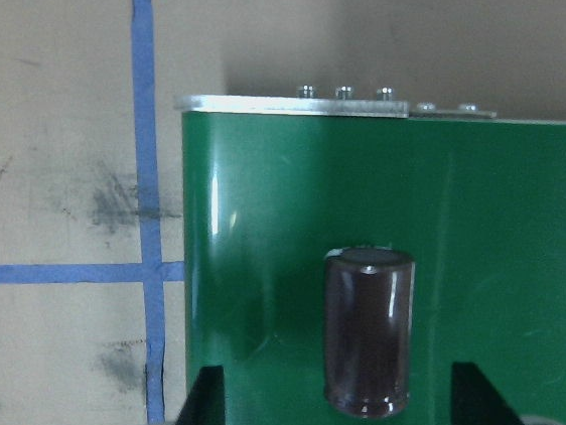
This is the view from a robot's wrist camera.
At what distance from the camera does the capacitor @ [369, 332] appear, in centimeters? 16.3 centimeters
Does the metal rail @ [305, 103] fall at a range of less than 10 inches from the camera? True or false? True
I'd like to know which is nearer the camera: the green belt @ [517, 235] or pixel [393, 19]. The green belt @ [517, 235]
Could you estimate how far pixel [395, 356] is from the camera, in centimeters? 16.8 centimeters
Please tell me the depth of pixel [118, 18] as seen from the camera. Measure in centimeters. 22.2 centimeters
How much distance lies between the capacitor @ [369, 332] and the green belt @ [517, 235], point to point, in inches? 2.7 inches
